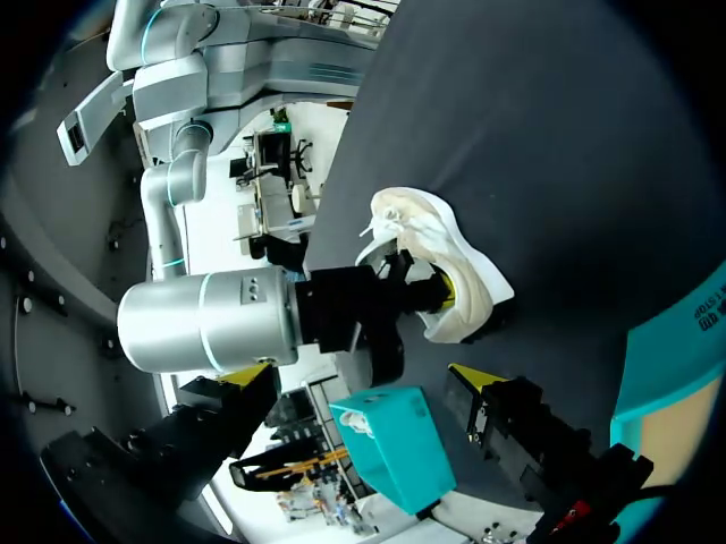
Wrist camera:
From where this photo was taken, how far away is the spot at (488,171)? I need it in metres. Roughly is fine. 0.25 m
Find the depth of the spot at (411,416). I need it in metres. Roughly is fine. 0.44 m
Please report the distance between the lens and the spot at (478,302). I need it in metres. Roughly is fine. 0.25 m
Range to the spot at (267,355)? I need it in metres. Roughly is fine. 0.18 m
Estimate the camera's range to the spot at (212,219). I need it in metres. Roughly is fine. 3.46 m
